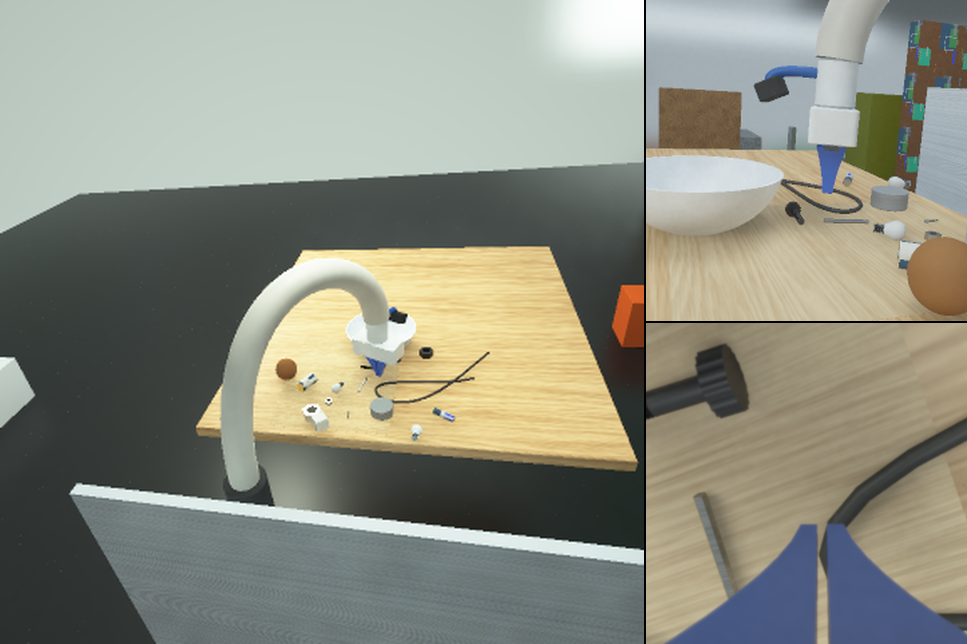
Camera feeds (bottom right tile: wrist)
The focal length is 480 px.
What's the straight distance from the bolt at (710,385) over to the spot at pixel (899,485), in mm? 68 millimeters.
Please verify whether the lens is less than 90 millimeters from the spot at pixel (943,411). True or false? False.
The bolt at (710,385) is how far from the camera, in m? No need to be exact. 0.13 meters.
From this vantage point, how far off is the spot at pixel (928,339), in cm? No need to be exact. 14 centimeters.
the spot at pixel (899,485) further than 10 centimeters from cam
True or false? True.
